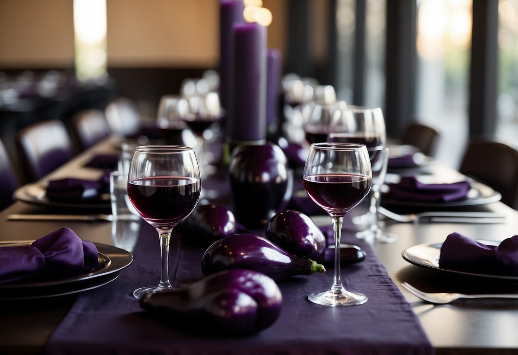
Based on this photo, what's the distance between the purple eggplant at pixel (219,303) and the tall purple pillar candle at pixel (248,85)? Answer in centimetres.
79
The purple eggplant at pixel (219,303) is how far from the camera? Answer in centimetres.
108
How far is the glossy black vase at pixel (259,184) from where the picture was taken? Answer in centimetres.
153
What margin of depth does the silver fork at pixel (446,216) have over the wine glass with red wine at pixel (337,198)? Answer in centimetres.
38
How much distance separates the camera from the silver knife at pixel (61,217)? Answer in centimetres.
158
